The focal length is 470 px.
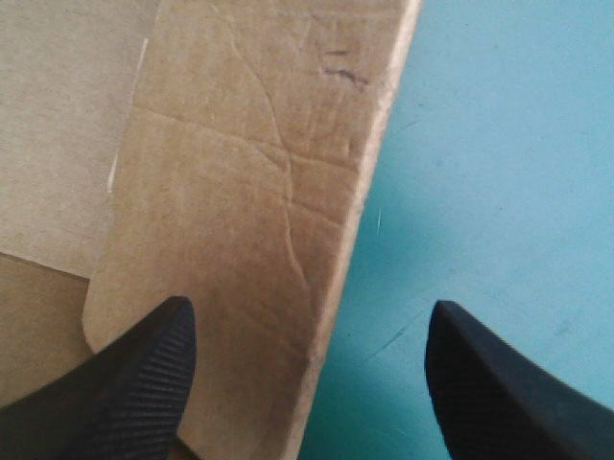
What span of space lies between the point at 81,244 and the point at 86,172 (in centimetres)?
3.6

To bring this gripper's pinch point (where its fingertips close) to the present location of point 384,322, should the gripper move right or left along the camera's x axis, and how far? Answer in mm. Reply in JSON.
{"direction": "right", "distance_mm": 36}

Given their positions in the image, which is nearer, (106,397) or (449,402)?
(106,397)

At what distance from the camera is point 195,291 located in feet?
0.49

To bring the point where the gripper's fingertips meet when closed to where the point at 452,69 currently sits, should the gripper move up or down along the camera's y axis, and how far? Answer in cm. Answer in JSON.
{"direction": "up", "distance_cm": 9.4}

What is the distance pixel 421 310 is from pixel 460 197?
0.180ft

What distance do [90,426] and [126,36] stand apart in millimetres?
200

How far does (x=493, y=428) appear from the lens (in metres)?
0.09

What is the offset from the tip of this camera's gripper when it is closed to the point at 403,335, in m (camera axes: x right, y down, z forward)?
(0.044, 0.028, 0.101)

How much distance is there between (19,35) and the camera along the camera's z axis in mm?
230

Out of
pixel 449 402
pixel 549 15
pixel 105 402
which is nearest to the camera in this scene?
pixel 105 402

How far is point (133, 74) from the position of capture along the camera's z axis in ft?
0.74

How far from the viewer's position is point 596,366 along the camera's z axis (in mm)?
213

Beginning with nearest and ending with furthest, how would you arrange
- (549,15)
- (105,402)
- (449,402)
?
(105,402), (449,402), (549,15)

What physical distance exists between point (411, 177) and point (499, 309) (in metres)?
0.07

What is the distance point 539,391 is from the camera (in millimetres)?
80

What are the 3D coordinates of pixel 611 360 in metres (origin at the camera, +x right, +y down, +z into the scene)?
(0.136, 0.068, 0.212)

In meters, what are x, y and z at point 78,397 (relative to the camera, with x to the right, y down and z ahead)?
(-0.036, 0.030, 0.075)

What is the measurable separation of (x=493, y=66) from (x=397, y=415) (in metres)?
0.17

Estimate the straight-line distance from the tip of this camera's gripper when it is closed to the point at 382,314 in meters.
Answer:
0.11

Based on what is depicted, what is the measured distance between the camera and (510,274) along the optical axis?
0.21 metres

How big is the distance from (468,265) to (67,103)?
0.20 metres

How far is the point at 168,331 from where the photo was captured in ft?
0.33

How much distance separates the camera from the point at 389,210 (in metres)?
0.22

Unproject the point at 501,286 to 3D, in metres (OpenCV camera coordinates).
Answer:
(0.088, 0.036, 0.216)

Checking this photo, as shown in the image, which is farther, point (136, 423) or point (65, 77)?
point (65, 77)

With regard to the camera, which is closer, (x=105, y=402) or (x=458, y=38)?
(x=105, y=402)
